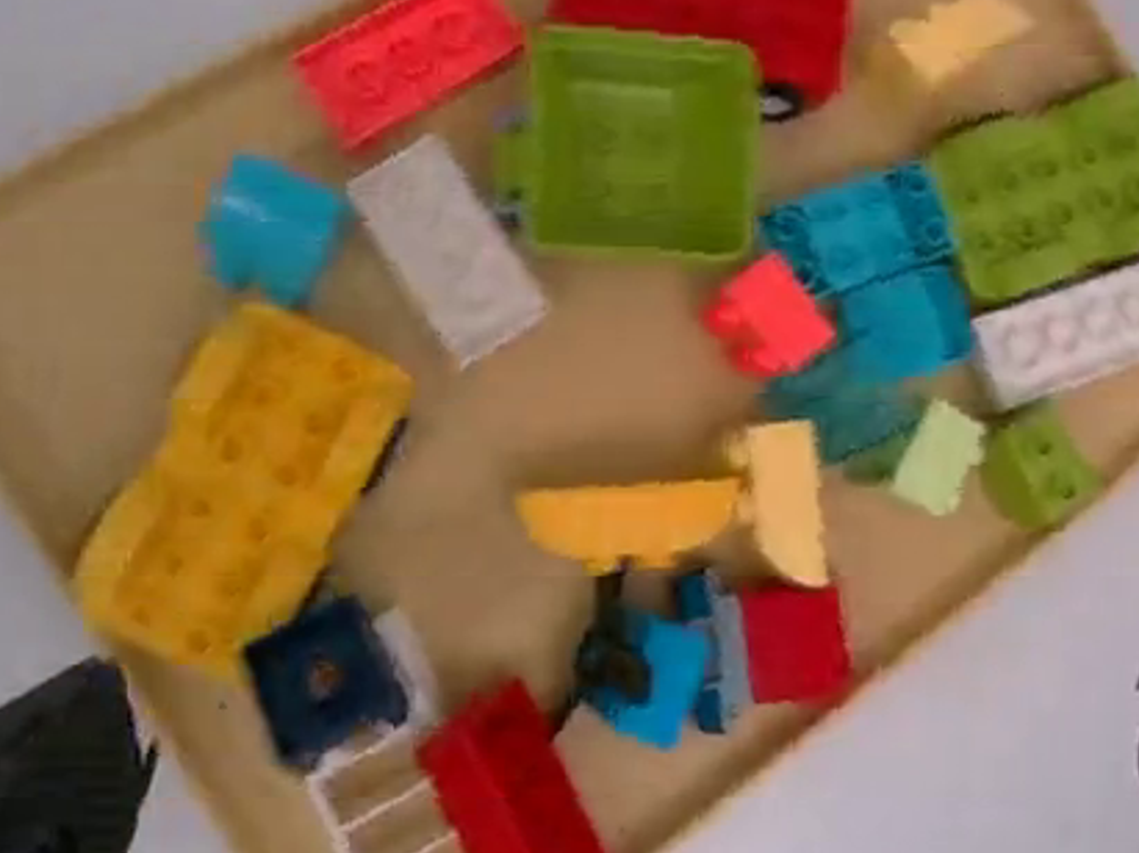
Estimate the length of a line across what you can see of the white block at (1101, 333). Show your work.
Real size ≈ 3.2 cm
Opposite edges: (1085, 283), (1115, 373)
Size in the image = √((1115 − 1085)² + (373 − 283)²) = 95 px
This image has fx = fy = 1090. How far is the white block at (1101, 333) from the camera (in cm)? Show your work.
Depth = focal length × real size ÷ size in the image = 1090 × 3.2 ÷ 95 = 36.7 cm
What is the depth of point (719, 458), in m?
0.337
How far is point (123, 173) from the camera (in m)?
0.318
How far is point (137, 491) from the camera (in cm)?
28.5
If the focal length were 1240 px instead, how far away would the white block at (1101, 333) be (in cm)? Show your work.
Depth = focal length × real size ÷ size in the image = 1240 × 3.2 ÷ 95 = 41.8 cm
